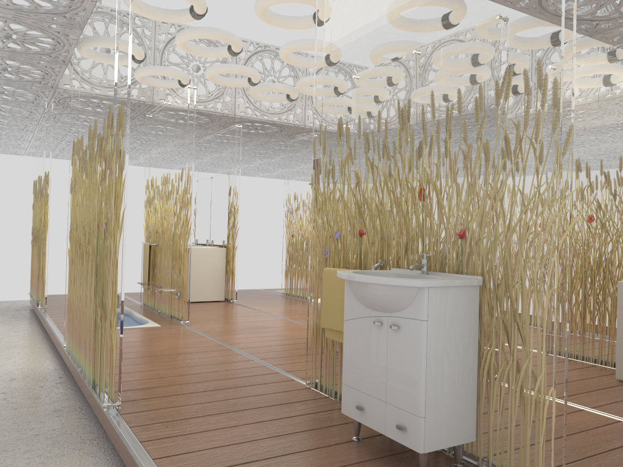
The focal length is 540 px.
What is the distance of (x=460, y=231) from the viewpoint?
7.96 ft

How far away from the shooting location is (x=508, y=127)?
2217 mm

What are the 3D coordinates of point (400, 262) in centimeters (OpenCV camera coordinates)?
(46, 15, 277)

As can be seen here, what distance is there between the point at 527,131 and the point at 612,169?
2737mm

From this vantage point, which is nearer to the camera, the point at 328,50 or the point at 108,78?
the point at 108,78

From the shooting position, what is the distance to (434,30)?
2610mm

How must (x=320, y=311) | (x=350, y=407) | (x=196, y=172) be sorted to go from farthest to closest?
(x=196, y=172) → (x=320, y=311) → (x=350, y=407)

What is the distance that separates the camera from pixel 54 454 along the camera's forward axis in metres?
2.76

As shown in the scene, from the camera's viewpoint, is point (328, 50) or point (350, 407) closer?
point (350, 407)

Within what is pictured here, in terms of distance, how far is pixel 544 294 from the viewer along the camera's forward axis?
2.05 meters

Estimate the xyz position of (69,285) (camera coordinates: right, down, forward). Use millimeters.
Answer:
(-1931, 414, 4298)

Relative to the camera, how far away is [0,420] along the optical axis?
3232 millimetres

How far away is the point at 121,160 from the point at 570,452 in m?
2.73

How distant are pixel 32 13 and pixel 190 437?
382 cm

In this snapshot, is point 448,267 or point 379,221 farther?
point 379,221

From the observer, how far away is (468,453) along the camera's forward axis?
2.35 metres

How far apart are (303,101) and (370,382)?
699 cm

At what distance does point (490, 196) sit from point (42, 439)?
2663mm

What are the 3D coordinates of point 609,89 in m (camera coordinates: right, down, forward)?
(2.44, -1.18, 4.41)

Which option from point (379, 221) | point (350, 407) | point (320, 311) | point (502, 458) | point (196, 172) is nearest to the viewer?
point (502, 458)

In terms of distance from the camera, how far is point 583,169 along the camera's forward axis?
180 inches

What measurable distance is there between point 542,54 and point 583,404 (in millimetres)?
2281

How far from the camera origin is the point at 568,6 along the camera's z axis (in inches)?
81.9
